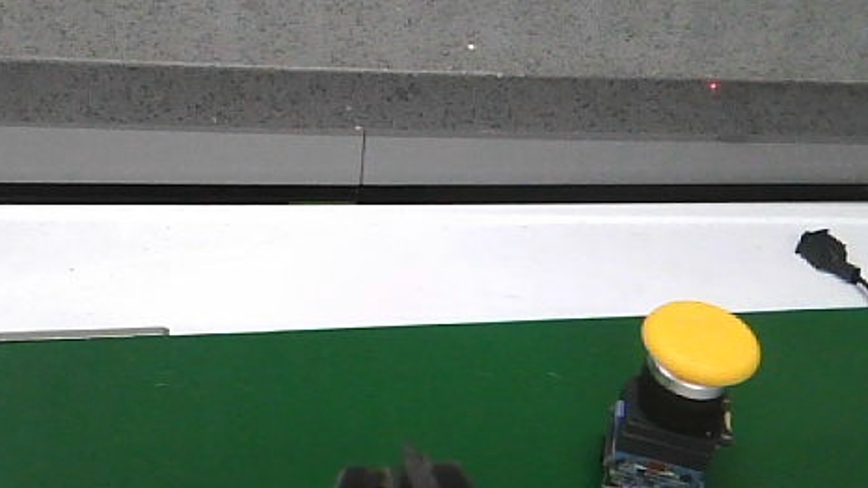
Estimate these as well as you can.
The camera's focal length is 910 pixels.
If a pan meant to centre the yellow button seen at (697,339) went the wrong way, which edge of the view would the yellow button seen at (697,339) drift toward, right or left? right
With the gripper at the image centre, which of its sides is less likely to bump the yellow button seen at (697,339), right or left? left
